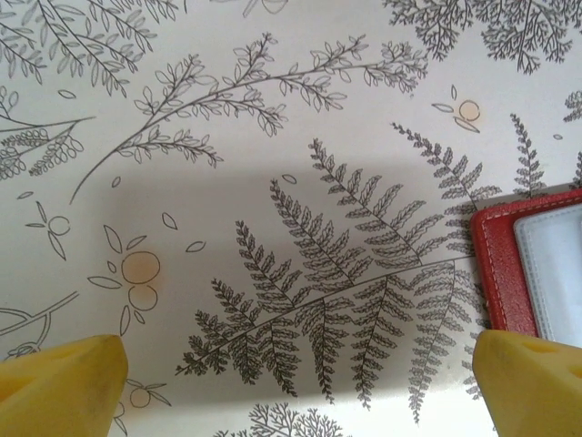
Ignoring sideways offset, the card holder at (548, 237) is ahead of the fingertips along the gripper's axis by 0.034 meters.
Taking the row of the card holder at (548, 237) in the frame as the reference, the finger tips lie below it.
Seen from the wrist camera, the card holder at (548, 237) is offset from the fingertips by 0.083 meters right.
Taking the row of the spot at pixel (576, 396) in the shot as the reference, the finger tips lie above it.
